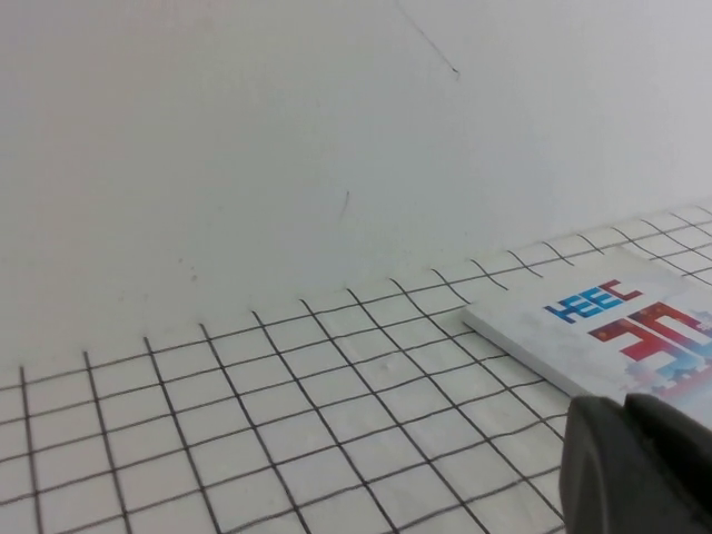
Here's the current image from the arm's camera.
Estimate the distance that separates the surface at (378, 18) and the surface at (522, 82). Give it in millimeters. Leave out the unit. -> 170
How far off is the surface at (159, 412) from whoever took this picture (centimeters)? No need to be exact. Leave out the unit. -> 52
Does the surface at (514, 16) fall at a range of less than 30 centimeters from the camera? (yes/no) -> No
